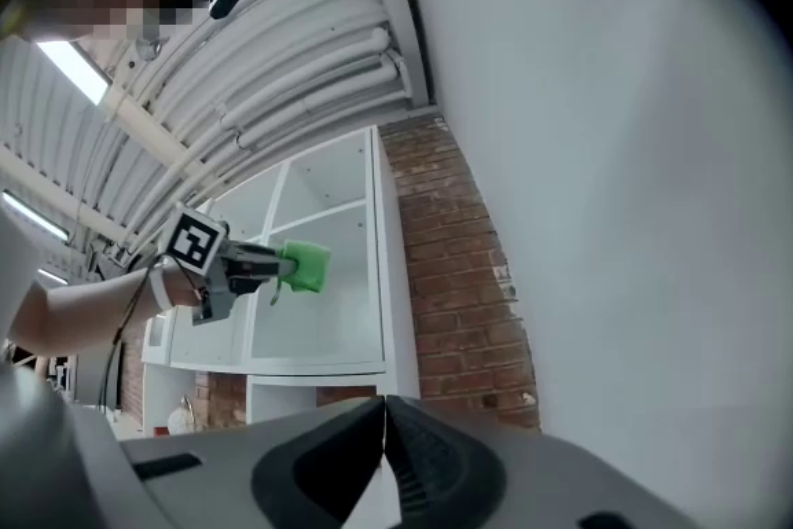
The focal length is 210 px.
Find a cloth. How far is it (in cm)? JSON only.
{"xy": [301, 268], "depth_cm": 34.4}
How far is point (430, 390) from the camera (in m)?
0.529
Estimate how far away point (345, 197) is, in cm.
74.8
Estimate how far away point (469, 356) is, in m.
0.531
